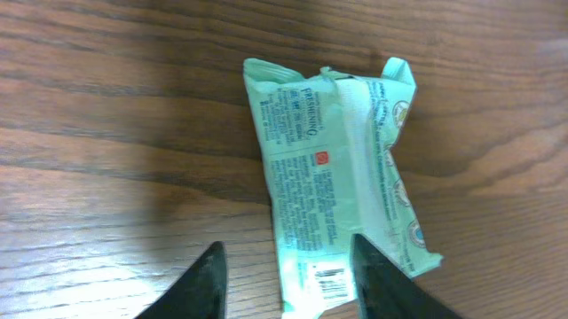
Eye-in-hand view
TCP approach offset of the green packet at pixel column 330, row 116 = 3.9 cm.
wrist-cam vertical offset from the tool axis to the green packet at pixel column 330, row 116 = Up: 3.9 cm.
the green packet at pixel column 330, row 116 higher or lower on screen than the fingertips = Higher.
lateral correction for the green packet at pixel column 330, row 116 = Right: 1.9 cm.
